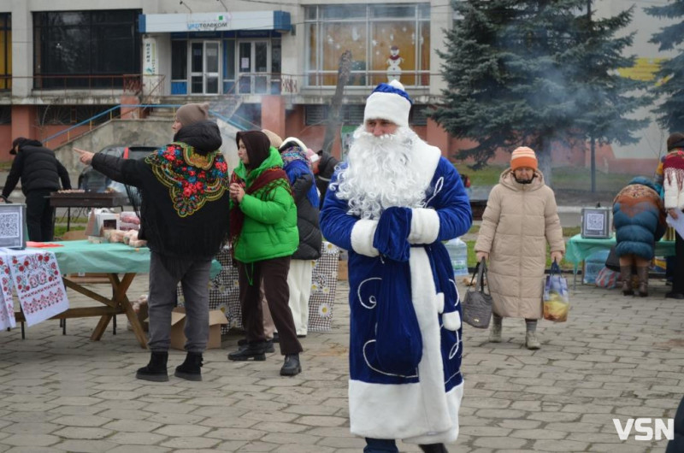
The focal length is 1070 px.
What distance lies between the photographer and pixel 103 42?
4478cm

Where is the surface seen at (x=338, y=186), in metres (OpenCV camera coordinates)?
(-0.02, -0.18, 4.99)

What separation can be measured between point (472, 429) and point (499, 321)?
3207 mm

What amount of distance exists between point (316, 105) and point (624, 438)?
36.9 m

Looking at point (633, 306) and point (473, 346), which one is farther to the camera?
point (633, 306)

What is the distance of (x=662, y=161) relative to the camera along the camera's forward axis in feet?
40.9

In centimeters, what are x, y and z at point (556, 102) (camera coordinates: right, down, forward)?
(599, -348, 2998)

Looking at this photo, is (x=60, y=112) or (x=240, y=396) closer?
(x=240, y=396)

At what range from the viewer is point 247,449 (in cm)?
571

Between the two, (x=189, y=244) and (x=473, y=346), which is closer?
(x=189, y=244)

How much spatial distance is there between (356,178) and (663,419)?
109 inches

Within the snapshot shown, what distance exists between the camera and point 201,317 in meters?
7.52

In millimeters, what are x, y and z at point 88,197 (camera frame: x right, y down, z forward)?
(-2953, -344, 12500)

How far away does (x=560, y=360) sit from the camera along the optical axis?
845 cm

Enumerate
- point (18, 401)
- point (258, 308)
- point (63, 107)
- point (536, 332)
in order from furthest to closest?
point (63, 107) → point (536, 332) → point (258, 308) → point (18, 401)

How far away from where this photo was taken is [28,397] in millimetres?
6957

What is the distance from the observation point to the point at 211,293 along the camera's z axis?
926 centimetres

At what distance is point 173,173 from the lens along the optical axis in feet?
23.6

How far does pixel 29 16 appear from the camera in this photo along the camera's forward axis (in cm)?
4494

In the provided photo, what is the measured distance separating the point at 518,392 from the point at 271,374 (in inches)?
69.9

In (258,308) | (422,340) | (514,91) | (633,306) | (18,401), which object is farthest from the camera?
(514,91)

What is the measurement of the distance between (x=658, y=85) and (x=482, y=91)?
4.87 m

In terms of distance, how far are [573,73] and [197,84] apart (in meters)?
19.1
